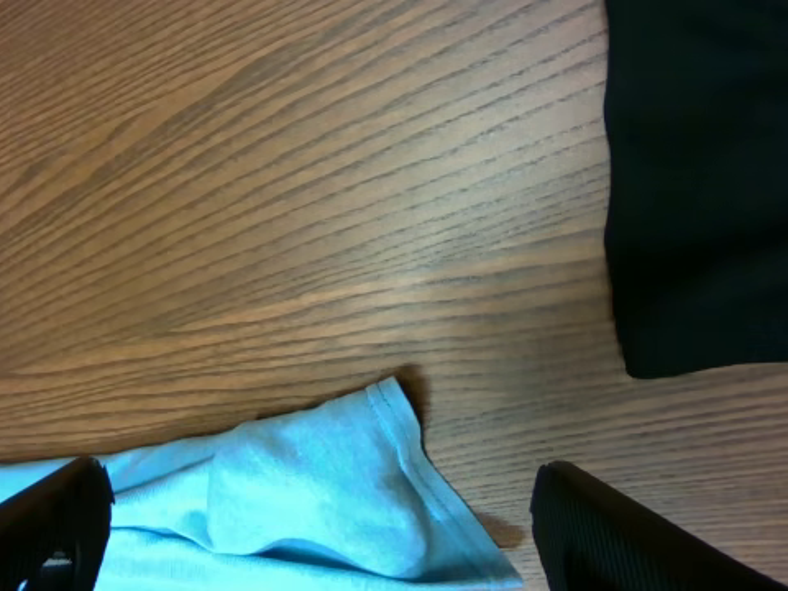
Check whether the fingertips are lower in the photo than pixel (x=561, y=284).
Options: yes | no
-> yes
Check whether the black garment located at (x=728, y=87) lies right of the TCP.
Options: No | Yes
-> Yes
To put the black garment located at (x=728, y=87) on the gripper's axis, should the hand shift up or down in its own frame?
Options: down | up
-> up
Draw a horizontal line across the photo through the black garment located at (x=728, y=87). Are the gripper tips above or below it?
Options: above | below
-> below
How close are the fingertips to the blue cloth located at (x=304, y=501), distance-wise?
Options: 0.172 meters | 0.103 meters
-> 0.172 meters
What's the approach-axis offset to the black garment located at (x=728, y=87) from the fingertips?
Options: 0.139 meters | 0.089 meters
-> 0.139 meters
